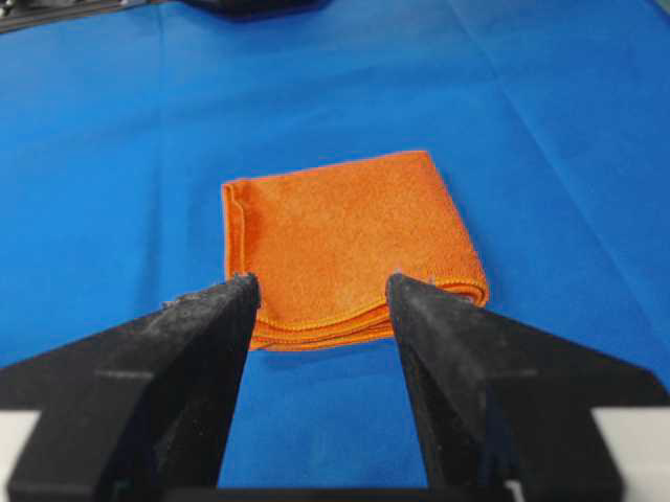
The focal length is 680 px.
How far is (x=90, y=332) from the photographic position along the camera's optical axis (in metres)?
0.421

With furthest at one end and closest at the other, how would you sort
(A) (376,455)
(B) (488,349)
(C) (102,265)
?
(C) (102,265) > (A) (376,455) > (B) (488,349)

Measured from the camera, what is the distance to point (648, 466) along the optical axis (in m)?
0.077

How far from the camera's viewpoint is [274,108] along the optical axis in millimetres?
607

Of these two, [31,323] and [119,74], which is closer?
[31,323]

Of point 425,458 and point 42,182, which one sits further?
point 42,182

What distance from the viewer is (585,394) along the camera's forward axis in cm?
8.1

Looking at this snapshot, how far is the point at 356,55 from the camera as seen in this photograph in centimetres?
66.3

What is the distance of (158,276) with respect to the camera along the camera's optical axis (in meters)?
0.451

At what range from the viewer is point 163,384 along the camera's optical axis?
0.305ft

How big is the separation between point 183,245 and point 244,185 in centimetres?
6.1

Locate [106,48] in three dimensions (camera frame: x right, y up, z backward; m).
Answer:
(-0.245, 0.232, -0.742)

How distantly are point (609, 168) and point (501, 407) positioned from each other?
455 millimetres

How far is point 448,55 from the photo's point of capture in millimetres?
644

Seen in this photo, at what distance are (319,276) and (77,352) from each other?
0.317 metres

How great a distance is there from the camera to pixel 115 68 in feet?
2.307

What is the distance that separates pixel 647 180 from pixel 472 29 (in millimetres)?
281

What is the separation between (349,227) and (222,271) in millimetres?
88

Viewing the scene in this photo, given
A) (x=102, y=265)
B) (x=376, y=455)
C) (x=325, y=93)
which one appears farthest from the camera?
(x=325, y=93)

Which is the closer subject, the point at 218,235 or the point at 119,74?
the point at 218,235

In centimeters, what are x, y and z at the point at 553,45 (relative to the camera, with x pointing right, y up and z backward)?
(20.8, 20.2, -63.7)

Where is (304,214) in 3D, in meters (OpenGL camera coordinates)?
(-0.018, 0.031, -0.459)

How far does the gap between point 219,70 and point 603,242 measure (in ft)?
1.350
